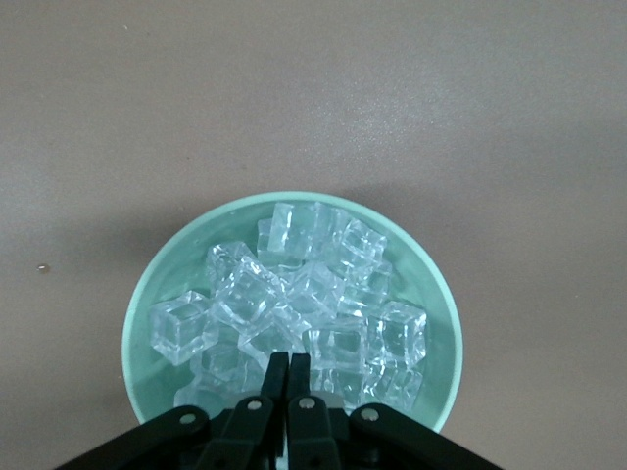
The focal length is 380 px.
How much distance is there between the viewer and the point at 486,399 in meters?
0.212

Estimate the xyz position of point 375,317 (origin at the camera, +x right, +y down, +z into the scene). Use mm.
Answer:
(26, 36, 167)

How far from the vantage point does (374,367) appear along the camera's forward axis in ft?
0.542

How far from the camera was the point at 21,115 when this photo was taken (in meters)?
0.187

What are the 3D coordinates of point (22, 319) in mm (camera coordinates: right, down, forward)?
(-158, 45, 202)

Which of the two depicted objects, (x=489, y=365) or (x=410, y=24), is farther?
(x=489, y=365)

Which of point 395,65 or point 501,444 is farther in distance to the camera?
point 501,444

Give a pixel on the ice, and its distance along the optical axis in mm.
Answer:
(296, 305), 165 mm

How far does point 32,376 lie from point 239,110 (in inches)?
7.23

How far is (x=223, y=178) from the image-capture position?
0.631 ft

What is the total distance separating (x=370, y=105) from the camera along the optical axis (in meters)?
0.188

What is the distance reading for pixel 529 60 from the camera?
18.6 cm

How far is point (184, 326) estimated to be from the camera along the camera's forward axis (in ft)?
0.523

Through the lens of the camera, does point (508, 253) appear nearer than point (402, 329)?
No

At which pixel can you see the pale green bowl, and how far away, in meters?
[436, 284], 0.155 meters

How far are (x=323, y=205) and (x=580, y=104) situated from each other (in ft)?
0.479

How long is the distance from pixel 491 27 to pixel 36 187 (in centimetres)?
24.2

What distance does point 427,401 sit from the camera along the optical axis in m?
0.156
